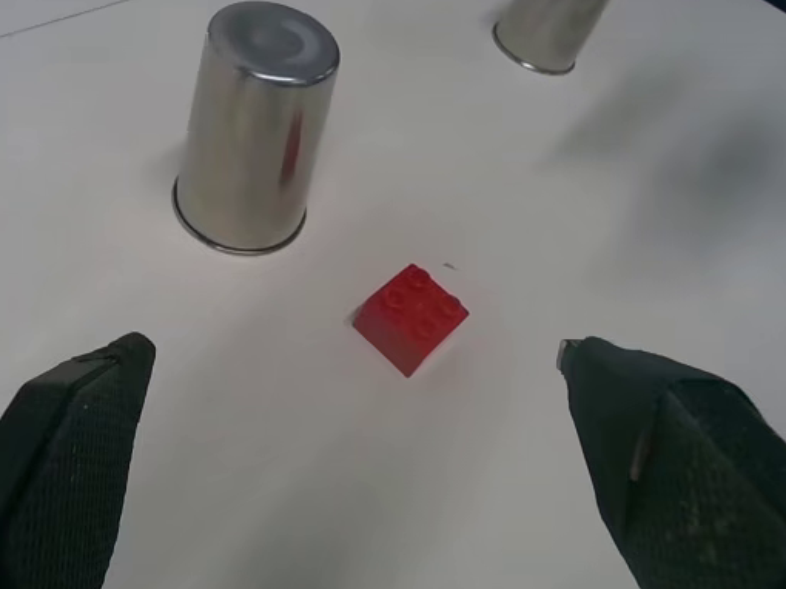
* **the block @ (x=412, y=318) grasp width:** 3.6 centimetres
